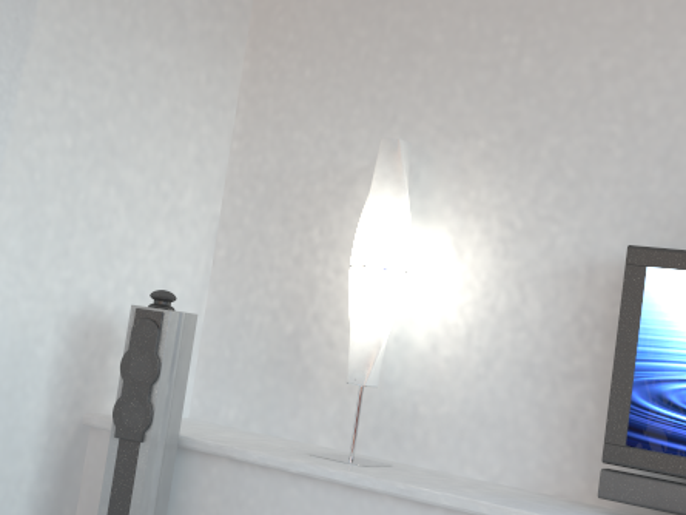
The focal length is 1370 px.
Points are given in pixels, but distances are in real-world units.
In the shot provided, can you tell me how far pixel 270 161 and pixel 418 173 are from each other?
0.78 m

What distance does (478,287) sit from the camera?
17.6 feet

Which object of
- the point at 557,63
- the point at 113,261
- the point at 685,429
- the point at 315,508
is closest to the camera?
the point at 685,429

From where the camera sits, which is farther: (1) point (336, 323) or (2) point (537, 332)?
(1) point (336, 323)

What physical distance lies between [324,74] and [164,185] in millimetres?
847

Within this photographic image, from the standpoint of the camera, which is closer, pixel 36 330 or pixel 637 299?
pixel 637 299

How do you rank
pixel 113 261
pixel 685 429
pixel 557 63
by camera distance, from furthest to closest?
pixel 113 261
pixel 557 63
pixel 685 429

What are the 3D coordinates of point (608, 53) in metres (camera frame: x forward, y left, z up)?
(5.17, -1.01, 0.78)

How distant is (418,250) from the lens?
18.2ft

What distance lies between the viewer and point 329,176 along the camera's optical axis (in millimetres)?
5844

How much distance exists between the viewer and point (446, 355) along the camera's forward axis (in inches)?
213

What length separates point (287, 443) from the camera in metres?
5.59

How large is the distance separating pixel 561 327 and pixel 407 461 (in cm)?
84

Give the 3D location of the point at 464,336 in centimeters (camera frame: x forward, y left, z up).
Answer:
(538, -47, -31)

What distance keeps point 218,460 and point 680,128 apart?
2.12 m

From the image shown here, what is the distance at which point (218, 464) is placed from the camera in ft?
17.1

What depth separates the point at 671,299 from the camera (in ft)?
15.3

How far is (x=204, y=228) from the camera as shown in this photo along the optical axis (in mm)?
6088

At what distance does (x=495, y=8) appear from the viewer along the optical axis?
5.48 metres

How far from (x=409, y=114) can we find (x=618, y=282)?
3.85 feet

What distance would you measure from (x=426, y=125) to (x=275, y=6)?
3.38 ft

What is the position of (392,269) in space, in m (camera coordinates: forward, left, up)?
(5.21, -0.19, -0.04)

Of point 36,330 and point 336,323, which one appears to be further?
point 336,323
